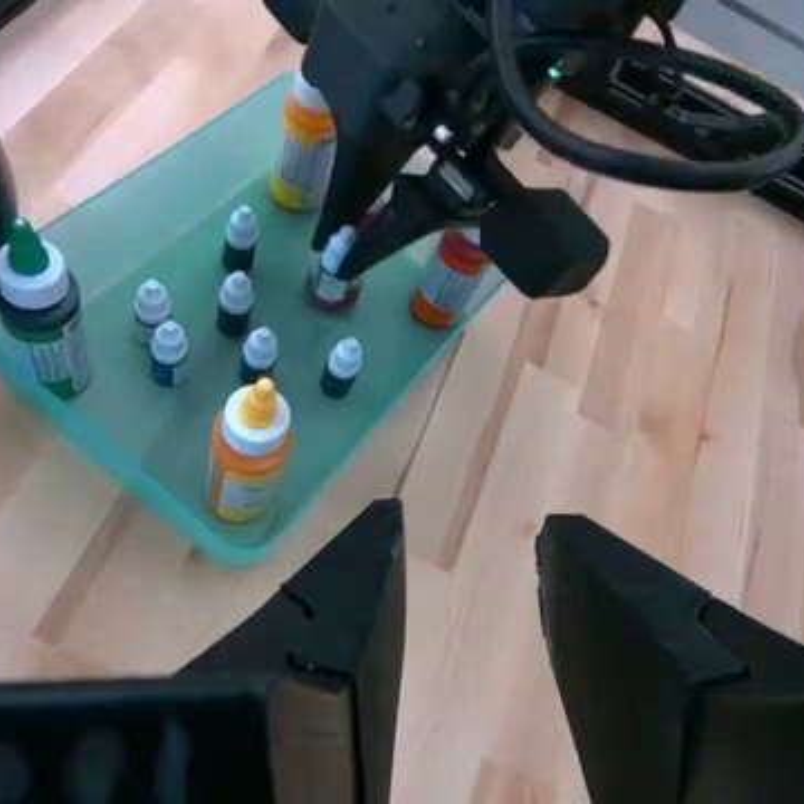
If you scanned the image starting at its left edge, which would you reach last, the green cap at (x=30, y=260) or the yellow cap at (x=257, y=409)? the yellow cap
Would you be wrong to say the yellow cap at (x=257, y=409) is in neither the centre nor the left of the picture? yes
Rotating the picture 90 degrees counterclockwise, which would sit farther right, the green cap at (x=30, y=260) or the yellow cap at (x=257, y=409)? the yellow cap
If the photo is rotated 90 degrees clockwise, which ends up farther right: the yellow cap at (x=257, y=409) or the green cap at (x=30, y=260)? the green cap
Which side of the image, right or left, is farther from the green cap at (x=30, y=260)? right
